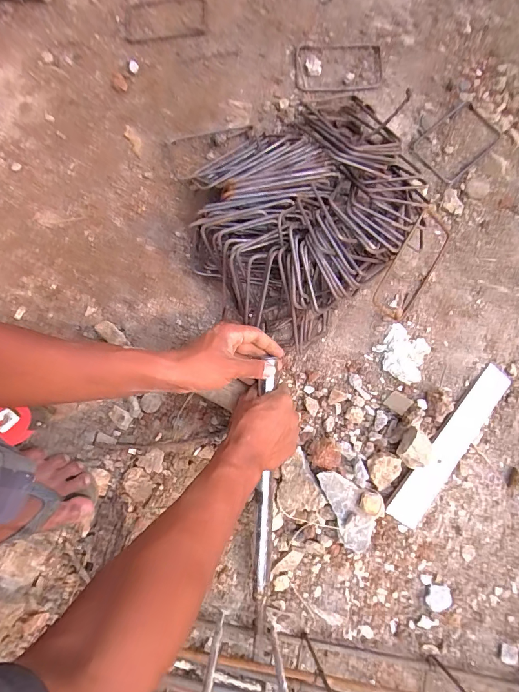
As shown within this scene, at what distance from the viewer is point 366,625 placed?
1.766 feet

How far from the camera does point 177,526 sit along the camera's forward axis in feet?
1.061

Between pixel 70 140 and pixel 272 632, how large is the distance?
2.684ft

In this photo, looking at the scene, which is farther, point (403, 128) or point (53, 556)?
point (403, 128)

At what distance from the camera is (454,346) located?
53.9cm

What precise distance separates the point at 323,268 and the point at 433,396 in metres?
0.249

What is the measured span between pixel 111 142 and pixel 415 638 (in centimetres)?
90.3

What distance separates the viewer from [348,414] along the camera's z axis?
51.9cm

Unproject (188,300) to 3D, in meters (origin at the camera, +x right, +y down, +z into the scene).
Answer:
(-0.106, -0.068, 0.543)

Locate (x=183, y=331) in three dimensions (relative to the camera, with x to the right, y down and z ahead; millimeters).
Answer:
(-114, -22, 546)

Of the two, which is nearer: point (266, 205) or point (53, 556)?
point (266, 205)

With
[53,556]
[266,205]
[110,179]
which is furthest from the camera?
[110,179]

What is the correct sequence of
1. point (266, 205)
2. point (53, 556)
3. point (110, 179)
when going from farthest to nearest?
point (110, 179) → point (53, 556) → point (266, 205)

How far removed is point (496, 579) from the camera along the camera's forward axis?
0.545m

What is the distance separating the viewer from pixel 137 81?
24.02 inches

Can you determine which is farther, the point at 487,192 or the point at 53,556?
the point at 487,192

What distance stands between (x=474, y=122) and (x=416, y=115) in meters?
0.099

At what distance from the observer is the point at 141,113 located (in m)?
0.599

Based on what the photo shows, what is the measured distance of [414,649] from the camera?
1.761ft

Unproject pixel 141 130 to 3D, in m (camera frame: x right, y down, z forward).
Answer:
(-0.194, -0.354, 0.593)

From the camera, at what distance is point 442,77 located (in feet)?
1.986

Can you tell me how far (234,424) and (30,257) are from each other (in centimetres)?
41.4

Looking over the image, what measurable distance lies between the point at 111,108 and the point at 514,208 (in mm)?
696
